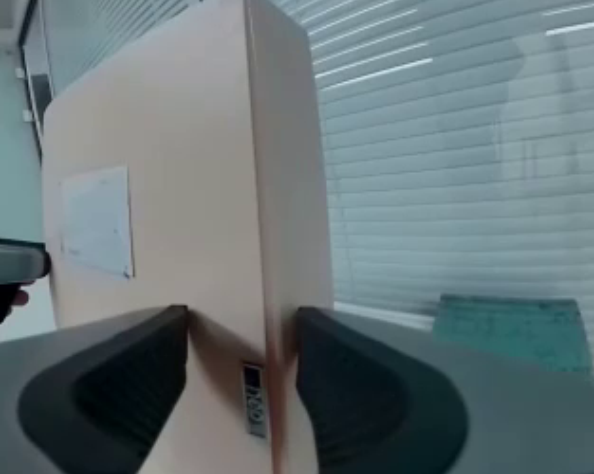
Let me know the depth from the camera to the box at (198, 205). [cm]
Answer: 9.9 cm.
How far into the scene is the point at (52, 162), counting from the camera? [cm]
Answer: 12.7 cm.
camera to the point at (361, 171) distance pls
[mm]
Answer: 393 mm.
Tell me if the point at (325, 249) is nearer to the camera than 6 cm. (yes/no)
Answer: No.
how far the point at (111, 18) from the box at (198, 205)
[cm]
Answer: 86.8 cm.
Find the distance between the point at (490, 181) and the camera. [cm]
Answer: 31.3 cm.
